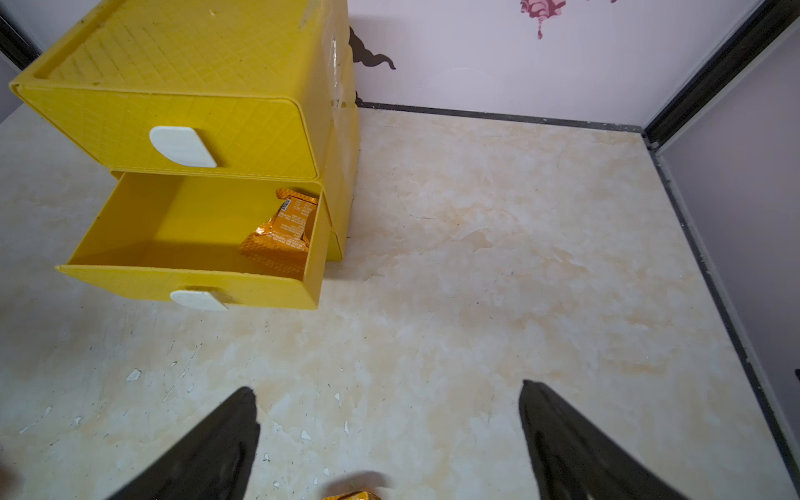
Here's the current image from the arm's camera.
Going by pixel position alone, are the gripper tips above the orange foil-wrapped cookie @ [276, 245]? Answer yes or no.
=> no
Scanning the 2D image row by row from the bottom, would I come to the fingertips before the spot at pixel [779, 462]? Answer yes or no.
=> no
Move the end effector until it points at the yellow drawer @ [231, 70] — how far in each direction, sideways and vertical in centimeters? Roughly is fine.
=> 11 centimeters left, 10 centimeters up
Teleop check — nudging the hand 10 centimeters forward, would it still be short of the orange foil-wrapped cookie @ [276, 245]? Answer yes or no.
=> yes
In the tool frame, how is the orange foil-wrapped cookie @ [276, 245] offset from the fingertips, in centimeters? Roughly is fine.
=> 11 centimeters left, 4 centimeters down, 18 centimeters forward
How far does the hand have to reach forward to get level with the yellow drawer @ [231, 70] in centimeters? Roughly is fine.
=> 16 centimeters
